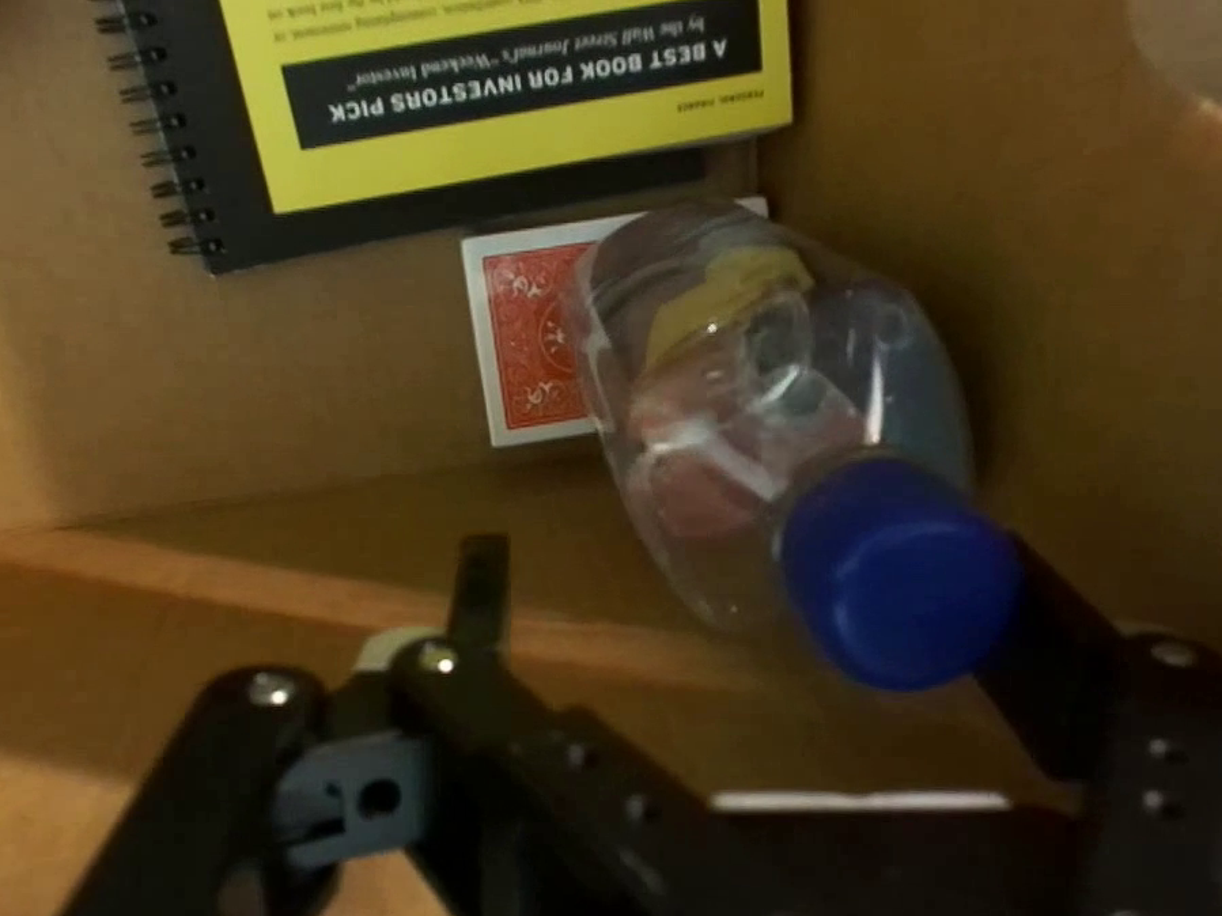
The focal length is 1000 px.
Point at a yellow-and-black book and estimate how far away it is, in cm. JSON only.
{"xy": [528, 78], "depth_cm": 25.3}
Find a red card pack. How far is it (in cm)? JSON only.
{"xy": [534, 335], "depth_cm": 29.7}
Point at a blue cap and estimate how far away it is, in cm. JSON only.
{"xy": [900, 574], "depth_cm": 13.7}
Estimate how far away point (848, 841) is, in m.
0.091
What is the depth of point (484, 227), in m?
0.288
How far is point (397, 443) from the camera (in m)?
0.322
